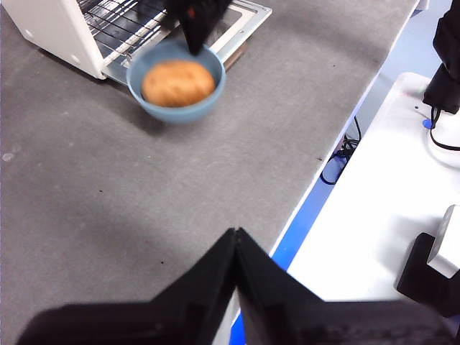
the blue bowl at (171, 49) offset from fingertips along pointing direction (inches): 16
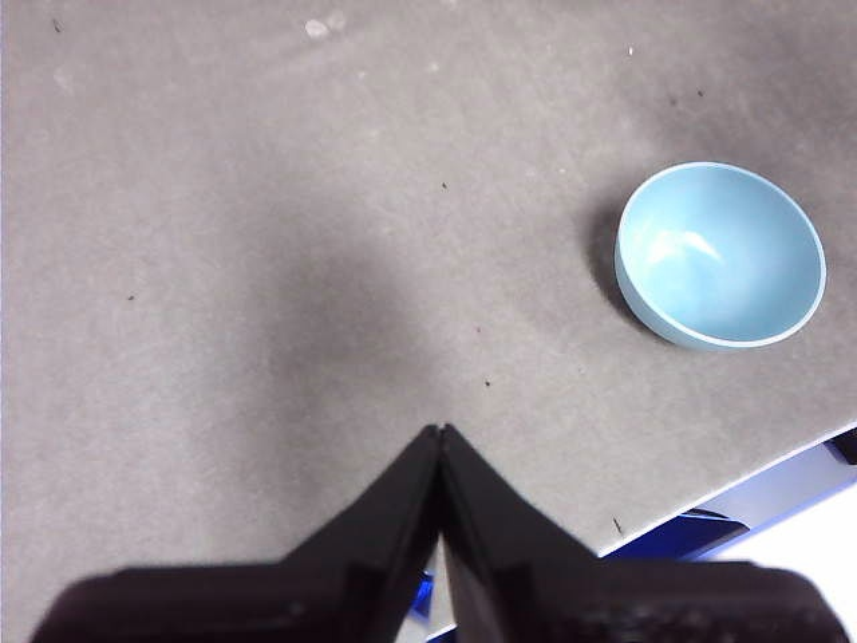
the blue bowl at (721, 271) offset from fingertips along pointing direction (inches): 11
